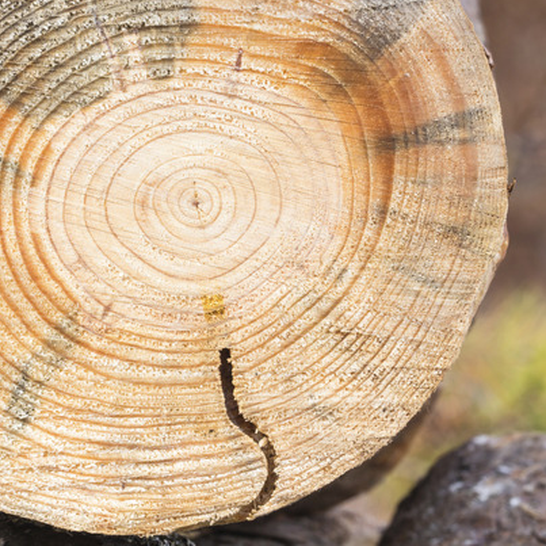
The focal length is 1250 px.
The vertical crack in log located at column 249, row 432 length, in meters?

roughly 0.048 m

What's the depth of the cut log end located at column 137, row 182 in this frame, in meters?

roughly 0.367 m

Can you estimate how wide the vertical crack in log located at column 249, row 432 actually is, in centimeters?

roughly 0.5 cm

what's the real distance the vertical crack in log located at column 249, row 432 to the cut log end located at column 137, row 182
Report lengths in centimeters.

roughly 8.2 cm

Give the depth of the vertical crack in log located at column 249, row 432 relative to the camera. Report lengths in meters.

roughly 0.373 m

